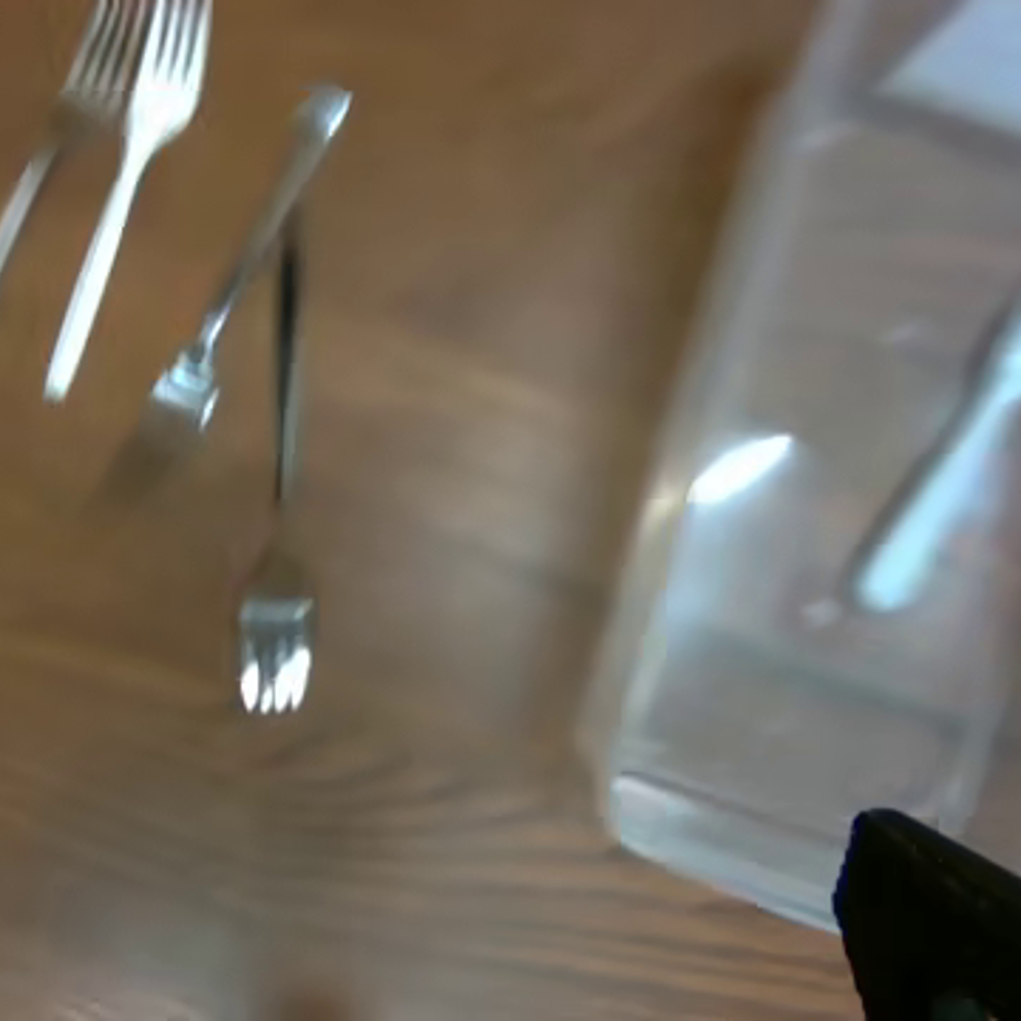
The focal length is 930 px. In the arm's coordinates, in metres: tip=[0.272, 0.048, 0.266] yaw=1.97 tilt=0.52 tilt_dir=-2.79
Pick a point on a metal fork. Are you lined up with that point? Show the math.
Metal fork: pixel (171, 69)
Where the gripper would land: (373, 642)
Offset right in the picture ≈ -0.087 m
Offset up in the picture ≈ 0.235 m
Picture right, in the arm's axes = (cos(yaw), sin(yaw)) = (cos(1.97), sin(1.97)) = (-0.389, 0.921)
Picture up, in the arm's axes = (-sin(yaw), cos(yaw)) = (-0.921, -0.389)
Move = offset right * picture right + offset up * picture up = -0.087 * (-0.389, 0.921) + 0.235 * (-0.921, -0.389) = (-0.183, -0.172) m
Target = tip + move = (0.272, 0.048) + (-0.183, -0.172) = (0.089, -0.124) m
Length of the move = sqrt((-0.183)^2 + (-0.172)^2) = 0.251 m
Lined up (within 0.02 m)? 0.251 >= 0.02, so no
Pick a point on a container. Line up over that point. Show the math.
Container: pixel (957, 605)
Where the gripper would land: (373, 642)
Offset right in the picture ≈ 0.240 m
Offset up in the picture ≈ 0.016 m
Picture right, in the arm's axes = (cos(yaw), sin(yaw)) = (cos(1.97), sin(1.97)) = (-0.389, 0.921)
Picture up, in the arm's axes = (-sin(yaw), cos(yaw)) = (-0.921, -0.389)
Move = offset right * picture right + offset up * picture up = 0.240 * (-0.389, 0.921) + 0.016 * (-0.921, -0.389) = (-0.108, 0.215) m
Target = tip + move = (0.272, 0.048) + (-0.108, 0.215) = (0.164, 0.263) m
Length of the move = sqrt((-0.108)^2 + 0.215^2) = 0.241 m
Lined up before moving (within 0.02 m)? 0.241 >= 0.02, so no
